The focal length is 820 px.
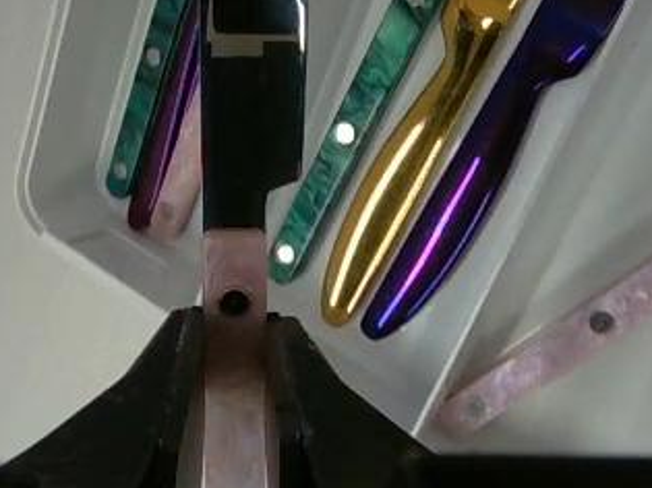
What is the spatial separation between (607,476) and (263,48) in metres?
0.102

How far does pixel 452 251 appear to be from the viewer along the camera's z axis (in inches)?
9.83

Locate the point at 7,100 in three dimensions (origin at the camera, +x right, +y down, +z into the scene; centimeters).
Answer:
(-13.4, -6.1, 33.0)

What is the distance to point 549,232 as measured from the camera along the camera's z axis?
23.8 centimetres

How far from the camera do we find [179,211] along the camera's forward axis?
28.7 centimetres

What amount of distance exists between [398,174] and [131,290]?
0.311 ft

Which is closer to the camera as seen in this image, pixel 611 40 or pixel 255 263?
pixel 255 263

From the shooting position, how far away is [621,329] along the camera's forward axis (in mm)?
227

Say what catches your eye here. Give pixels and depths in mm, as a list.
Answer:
- loose pink-handled utensil [634,305]: 224 mm
- white tray [73,141]: 290 mm

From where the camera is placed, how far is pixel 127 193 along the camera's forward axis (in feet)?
0.968

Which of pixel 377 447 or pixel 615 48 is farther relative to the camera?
pixel 615 48

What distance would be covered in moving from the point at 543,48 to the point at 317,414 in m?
0.158

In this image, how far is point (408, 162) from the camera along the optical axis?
248mm

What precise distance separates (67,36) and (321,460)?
21.9 centimetres

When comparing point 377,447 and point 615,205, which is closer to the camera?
point 377,447

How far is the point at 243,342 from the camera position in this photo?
134 mm

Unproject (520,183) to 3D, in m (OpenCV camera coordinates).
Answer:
(0.055, -0.018, 0.239)

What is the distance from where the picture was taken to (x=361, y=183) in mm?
258
